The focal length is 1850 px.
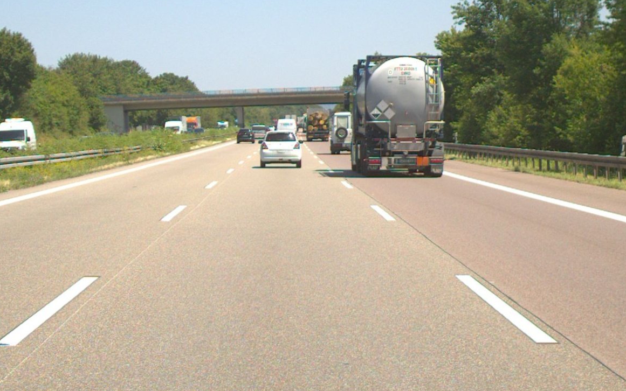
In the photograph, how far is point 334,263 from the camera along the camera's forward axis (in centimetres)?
2053

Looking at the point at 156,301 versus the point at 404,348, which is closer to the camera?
the point at 404,348

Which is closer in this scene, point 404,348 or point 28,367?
point 28,367

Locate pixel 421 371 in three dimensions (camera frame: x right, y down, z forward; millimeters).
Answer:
(685, 1098, 11649)

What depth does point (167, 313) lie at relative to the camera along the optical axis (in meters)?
15.1

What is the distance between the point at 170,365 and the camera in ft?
38.9

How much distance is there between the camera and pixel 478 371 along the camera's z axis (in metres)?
11.6

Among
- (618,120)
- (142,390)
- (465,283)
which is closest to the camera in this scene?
(142,390)

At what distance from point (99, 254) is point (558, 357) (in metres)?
10.6

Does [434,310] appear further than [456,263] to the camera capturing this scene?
No

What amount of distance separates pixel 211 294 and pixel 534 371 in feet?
18.7

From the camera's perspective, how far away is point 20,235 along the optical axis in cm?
2608

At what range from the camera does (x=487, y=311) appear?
1530cm

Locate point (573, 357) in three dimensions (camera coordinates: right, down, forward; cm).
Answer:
(173, 107, 1229)

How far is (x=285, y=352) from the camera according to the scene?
12.5 meters

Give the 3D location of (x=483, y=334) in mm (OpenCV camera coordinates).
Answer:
(1262, 1019, 13734)

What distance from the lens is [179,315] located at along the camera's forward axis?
591 inches

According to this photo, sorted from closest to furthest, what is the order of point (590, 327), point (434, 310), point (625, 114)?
1. point (590, 327)
2. point (434, 310)
3. point (625, 114)

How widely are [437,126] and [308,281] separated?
4024 cm

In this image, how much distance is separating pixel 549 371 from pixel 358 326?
281 centimetres

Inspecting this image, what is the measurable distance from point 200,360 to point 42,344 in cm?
135

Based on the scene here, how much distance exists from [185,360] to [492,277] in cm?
731

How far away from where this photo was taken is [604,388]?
10.8 meters
